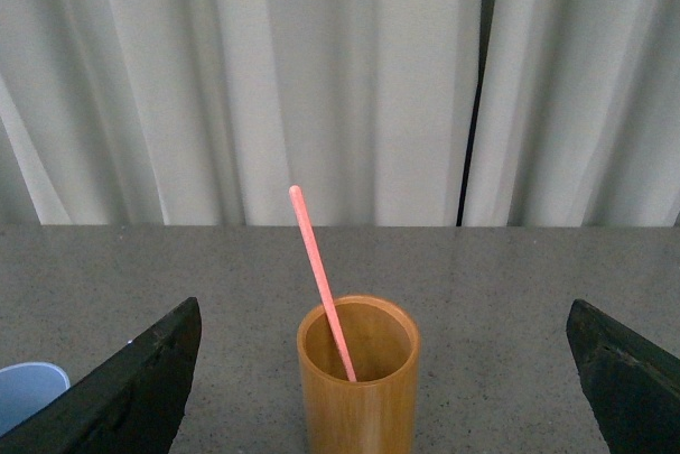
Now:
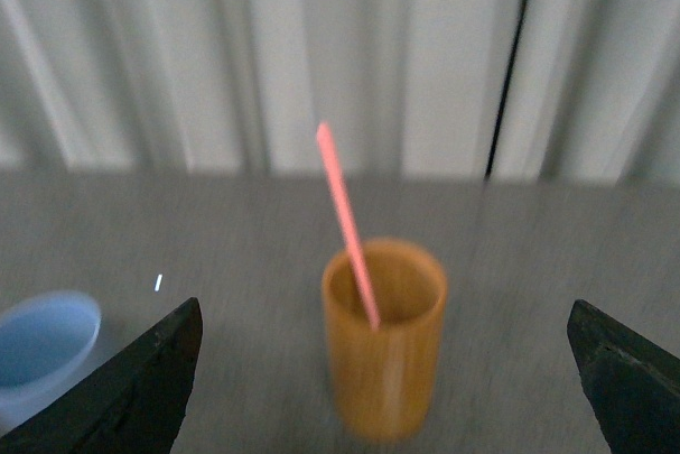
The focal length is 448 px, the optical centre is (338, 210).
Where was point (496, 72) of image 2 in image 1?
[460, 126]
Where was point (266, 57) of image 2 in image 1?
[240, 116]
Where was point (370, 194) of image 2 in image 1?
[345, 246]
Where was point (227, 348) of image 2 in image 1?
[202, 409]
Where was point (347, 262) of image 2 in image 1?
[323, 317]
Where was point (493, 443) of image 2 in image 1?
out of view
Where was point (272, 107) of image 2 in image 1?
[247, 163]
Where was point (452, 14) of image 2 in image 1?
[415, 74]
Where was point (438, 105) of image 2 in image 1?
[407, 159]
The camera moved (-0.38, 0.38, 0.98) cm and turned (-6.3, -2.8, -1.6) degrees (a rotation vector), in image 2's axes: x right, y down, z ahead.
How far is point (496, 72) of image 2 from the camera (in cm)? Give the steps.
In image 1: (460, 126)
Lens distortion: small
Corrected for the turn = (460, 126) rotated by (6.3, 2.8, 1.6) degrees = (491, 76)
Shift in x = 491 - 496 = -5 px, too small to triangulate
Depth ≈ 55.9 cm
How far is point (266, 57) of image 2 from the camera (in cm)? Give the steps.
In image 1: (240, 116)
Lens distortion: small
Corrected for the turn = (240, 116) rotated by (6.3, 2.8, 1.6) degrees = (264, 62)
Shift in y = 62 - 57 = 5 px, too small to triangulate
Depth ≈ 57.4 cm
